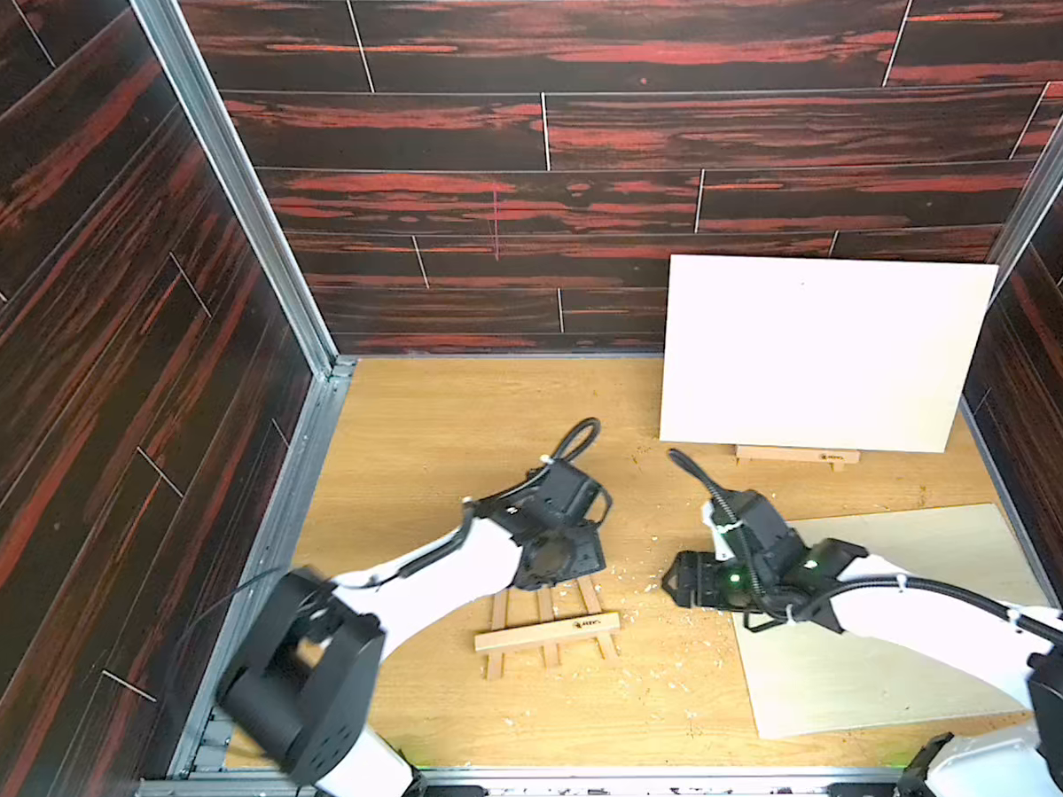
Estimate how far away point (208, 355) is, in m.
0.907
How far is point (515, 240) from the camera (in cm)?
104.4
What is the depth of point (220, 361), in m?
0.926
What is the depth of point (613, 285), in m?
1.108
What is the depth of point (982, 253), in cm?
107.5
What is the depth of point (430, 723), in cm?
82.4
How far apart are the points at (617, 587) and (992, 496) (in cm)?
61.5
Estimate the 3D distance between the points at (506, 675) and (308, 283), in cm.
74.0
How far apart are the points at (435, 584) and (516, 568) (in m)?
0.108
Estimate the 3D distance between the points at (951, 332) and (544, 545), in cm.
67.9
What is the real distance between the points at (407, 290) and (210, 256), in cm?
29.7
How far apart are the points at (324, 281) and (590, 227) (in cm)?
46.8
